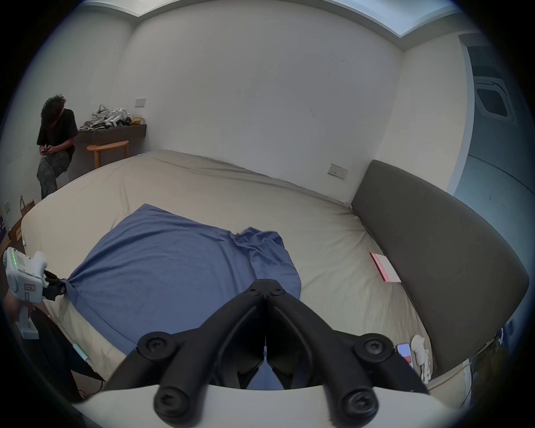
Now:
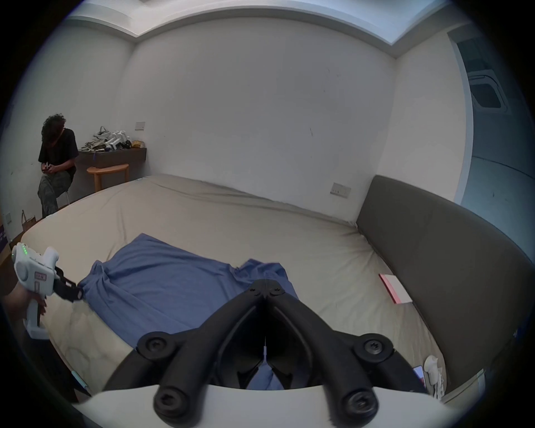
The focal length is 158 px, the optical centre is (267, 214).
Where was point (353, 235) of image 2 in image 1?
[348, 215]
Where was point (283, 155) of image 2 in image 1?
[284, 133]
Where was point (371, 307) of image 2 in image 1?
[362, 281]
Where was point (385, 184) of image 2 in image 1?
[382, 169]
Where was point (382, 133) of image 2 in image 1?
[382, 120]
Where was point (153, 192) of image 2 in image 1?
[154, 167]
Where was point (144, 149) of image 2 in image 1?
[144, 125]
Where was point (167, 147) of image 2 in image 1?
[168, 123]
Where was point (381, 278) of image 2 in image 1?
[372, 256]
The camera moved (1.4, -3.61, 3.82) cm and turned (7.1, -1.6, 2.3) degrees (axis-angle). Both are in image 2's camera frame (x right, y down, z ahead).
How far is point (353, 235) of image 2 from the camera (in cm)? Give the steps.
In image 1: (348, 215)
Lens distortion: too large to triangulate
Depth by eye ≈ 108.1 cm
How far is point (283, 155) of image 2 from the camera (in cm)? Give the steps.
In image 1: (284, 133)
Lens distortion: too large to triangulate
Depth by eye ≈ 122.6 cm
